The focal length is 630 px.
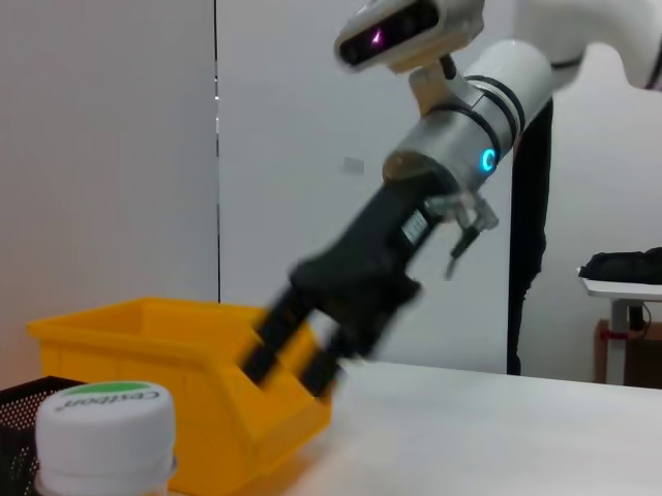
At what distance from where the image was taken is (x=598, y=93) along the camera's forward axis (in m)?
2.695

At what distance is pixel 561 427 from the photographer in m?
0.630

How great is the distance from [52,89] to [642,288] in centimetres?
216.5

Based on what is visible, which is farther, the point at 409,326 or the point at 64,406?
the point at 409,326

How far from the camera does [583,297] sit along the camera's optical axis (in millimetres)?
2806

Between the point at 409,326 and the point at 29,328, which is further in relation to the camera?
the point at 409,326

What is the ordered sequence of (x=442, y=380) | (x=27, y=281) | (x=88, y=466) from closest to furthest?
(x=88, y=466) → (x=27, y=281) → (x=442, y=380)

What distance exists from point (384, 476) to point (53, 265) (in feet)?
1.202

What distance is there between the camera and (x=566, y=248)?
2.813 metres

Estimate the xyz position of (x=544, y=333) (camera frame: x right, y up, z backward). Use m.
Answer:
(1.004, -0.376, -2.888)

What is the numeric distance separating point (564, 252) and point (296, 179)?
223.7cm

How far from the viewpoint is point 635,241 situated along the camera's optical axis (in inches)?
107.35

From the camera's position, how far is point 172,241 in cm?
79.9

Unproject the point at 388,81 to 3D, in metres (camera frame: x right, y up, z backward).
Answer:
(0.084, 0.223, -0.829)

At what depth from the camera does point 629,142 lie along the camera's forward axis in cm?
268.4

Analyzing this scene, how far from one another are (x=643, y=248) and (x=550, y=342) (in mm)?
568

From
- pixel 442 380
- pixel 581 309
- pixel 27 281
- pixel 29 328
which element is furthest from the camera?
pixel 581 309

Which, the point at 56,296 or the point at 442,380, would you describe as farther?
the point at 442,380

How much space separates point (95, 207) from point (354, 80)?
377 mm

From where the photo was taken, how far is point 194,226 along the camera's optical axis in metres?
0.849

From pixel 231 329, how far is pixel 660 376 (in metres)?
2.437

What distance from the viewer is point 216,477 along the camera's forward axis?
46.2 centimetres

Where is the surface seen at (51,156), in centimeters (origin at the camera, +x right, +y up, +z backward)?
(-26.0, 9.0, -60.5)
